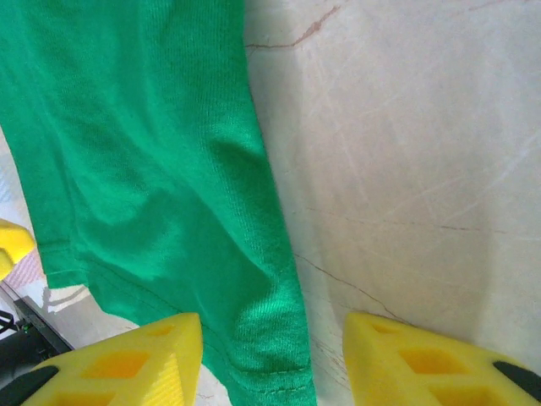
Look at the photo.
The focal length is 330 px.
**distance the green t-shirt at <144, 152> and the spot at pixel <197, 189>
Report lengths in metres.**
0.035

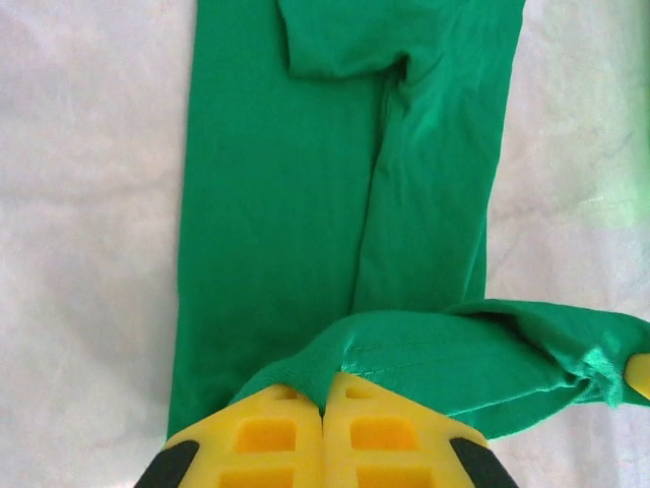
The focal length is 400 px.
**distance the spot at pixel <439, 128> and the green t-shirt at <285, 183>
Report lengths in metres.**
0.116

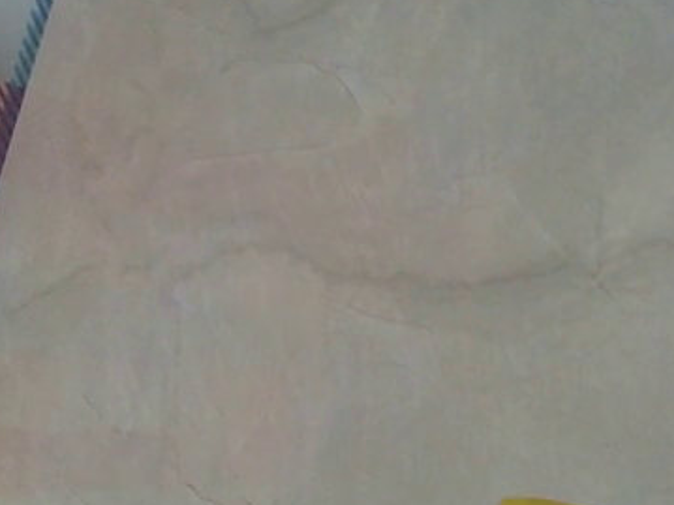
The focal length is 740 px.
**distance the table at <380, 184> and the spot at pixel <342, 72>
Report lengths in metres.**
0.057

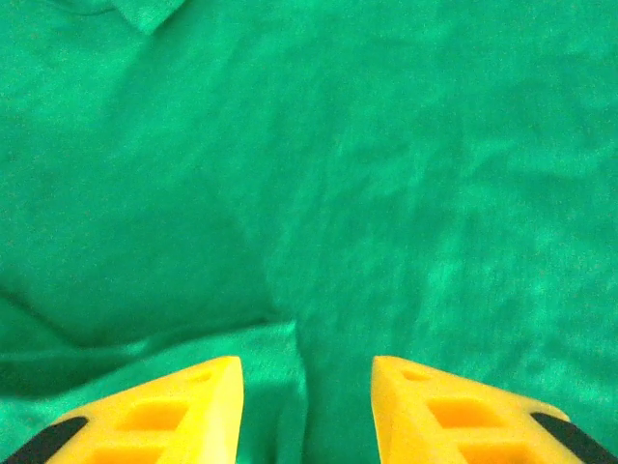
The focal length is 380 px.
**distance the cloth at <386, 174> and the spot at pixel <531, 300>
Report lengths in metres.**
0.073

